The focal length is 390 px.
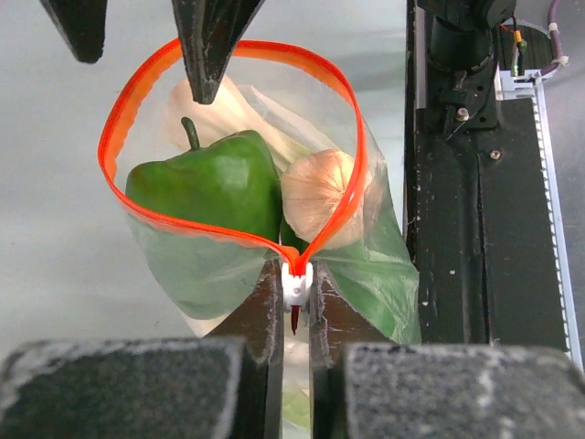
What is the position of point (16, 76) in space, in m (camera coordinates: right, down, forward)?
(-0.435, -0.226, 0.631)

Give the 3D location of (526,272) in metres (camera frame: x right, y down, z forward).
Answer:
(0.208, 0.047, 0.340)

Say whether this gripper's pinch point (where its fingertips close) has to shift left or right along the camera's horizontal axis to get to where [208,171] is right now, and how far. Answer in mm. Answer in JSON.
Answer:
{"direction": "left", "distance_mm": 41}

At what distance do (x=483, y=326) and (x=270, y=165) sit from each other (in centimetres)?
25.7

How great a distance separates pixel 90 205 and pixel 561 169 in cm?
52.6

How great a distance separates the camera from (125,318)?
0.422m

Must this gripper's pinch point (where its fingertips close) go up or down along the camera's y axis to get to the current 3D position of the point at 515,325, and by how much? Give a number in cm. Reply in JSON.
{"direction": "down", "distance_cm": 7.1}

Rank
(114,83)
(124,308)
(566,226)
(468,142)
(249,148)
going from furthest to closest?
1. (114,83)
2. (124,308)
3. (468,142)
4. (566,226)
5. (249,148)

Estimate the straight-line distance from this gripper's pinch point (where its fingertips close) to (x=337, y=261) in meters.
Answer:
0.022

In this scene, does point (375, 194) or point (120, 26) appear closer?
point (375, 194)

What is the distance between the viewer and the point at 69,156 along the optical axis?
535mm

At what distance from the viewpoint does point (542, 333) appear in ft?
1.048

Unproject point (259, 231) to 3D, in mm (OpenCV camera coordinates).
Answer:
(-15, 6, 178)

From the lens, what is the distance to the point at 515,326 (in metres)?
0.326

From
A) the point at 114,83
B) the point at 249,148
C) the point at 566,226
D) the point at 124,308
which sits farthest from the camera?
the point at 114,83

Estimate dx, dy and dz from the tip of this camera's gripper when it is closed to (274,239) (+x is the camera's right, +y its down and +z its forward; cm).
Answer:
(-1.1, -1.0, 3.3)

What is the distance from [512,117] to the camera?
398 mm

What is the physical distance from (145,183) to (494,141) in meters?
0.352

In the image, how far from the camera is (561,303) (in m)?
0.325

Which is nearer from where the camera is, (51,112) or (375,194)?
(375,194)

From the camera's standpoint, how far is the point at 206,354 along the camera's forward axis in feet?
0.110

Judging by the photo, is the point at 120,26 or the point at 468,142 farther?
the point at 120,26

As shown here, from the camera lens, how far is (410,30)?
1.574 feet

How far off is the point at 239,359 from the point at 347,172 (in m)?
0.142

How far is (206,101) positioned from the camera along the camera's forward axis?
7.40 inches

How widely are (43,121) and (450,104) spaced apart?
0.551 meters

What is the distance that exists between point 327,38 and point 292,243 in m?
0.408
